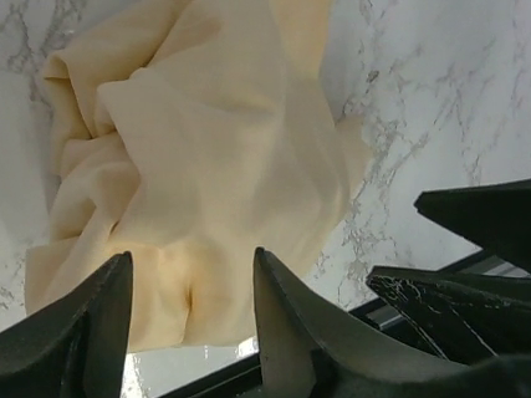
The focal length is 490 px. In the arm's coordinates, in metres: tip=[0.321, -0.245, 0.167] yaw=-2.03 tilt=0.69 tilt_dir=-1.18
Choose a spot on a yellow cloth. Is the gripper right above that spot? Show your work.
Yellow cloth: pixel (202, 152)
Spot straight below the gripper: (157, 230)
Error right in the picture ≈ 0.017 m
Error up in the picture ≈ 0.026 m
Picture right, in the arm's axes = (cos(yaw), sin(yaw)) = (cos(-2.03), sin(-2.03)) = (-0.443, -0.896)
Picture up, in the arm's axes = (-sin(yaw), cos(yaw)) = (0.896, -0.443)
Move = error right · picture right + error up · picture up = 0.017 · (-0.443, -0.896) + 0.026 · (0.896, -0.443) = (0.016, -0.027) m
New position = tip + move = (0.321, -0.245) + (0.016, -0.027) = (0.337, -0.272) m
Distance to move = √(0.016² + (-0.027)²) = 0.031 m
Lined up (within 0.02 m)? 0.031 ≥ 0.02, so no
